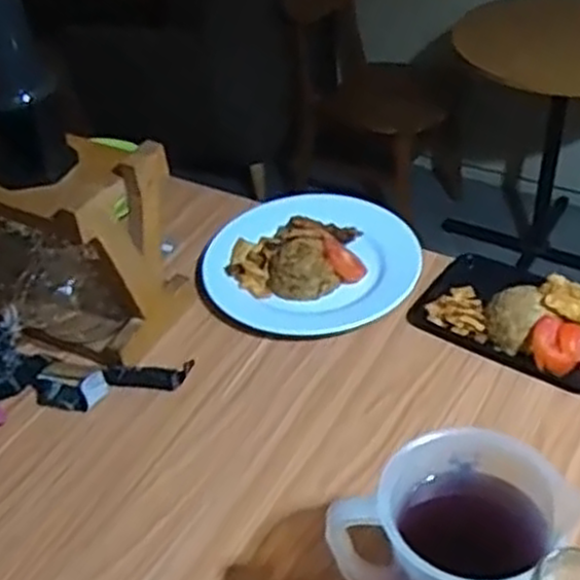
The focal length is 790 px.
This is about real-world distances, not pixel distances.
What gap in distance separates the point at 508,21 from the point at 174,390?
166.1cm

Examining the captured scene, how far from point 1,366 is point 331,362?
35.3 centimetres

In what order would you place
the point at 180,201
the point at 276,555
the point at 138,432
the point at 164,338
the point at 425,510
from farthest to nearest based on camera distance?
the point at 180,201 > the point at 164,338 > the point at 138,432 > the point at 276,555 > the point at 425,510

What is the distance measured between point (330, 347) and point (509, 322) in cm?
19.2

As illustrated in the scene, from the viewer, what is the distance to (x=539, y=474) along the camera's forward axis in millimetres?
523

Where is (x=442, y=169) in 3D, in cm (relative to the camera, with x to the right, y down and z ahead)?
(53.1, -42.0, 273.9)

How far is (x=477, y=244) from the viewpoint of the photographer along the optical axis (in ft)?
9.162

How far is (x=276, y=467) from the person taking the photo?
74.5 cm

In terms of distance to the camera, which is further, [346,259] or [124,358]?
[346,259]

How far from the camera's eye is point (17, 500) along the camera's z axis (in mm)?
742

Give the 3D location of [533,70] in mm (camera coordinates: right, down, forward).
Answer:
(651, -588, 2102)

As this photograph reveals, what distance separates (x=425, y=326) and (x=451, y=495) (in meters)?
0.315

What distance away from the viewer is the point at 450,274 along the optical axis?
3.028 feet

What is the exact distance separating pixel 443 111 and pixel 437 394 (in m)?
1.800

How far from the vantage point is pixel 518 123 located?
8.826 ft

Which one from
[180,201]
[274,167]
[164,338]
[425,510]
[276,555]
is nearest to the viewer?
[425,510]

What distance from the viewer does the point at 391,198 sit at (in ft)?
8.560

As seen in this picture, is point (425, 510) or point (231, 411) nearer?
point (425, 510)

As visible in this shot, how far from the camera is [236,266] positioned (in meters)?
0.943

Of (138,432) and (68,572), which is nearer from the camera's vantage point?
(68,572)

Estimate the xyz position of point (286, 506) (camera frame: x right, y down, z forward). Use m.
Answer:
(-0.003, 0.194, 0.712)

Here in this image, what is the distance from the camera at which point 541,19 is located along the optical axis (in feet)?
6.744

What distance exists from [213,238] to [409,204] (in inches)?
67.22
